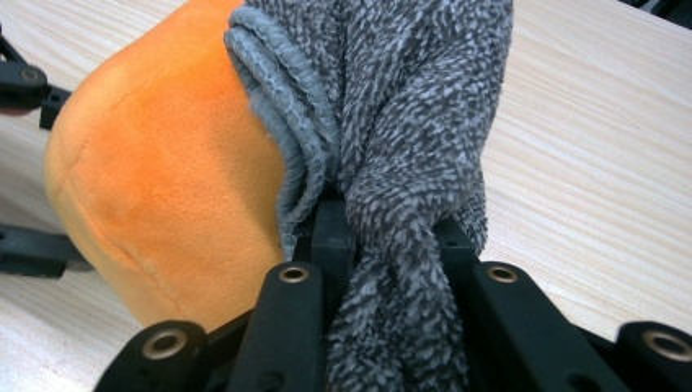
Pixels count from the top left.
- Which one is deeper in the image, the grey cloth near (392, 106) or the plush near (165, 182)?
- The plush is more distant.
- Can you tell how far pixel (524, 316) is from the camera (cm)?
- Its depth is about 5.9 cm.
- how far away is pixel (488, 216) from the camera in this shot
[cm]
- About 21.4 cm from the camera.
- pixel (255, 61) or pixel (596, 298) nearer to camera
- Pixel (255, 61), I think.
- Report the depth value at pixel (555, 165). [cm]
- The camera is 24.2 cm from pixel (555, 165).
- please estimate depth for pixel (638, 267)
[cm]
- Somewhere near 21.3 cm.
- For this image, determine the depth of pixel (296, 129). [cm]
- Looks like 8.9 cm.
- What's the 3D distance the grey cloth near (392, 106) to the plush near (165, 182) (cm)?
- My estimate is 7.6 cm.
